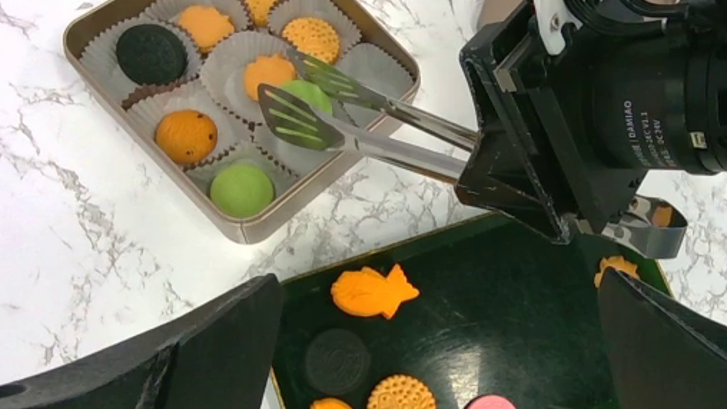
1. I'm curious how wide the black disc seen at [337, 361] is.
Approx. 4.5 centimetres.
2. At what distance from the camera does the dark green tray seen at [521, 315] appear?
Approx. 44.3 centimetres.
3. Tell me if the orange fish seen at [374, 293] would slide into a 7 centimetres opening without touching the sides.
Yes.
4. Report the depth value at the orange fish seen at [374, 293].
Approx. 40.4 centimetres.
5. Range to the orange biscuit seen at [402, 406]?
Approx. 38.9 centimetres.
